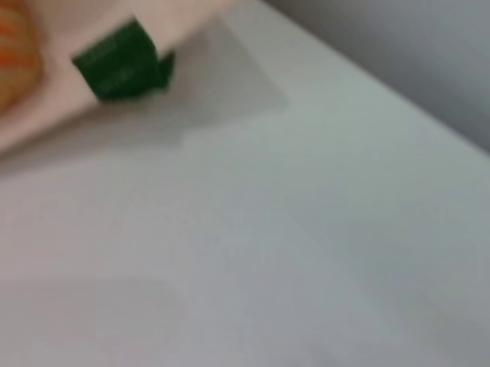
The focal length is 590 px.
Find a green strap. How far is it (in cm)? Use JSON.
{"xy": [122, 68], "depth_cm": 30.1}
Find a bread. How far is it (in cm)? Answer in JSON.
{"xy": [4, 70], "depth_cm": 29.5}
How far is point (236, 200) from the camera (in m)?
0.31
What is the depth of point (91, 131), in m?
0.32
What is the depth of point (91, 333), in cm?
24.8
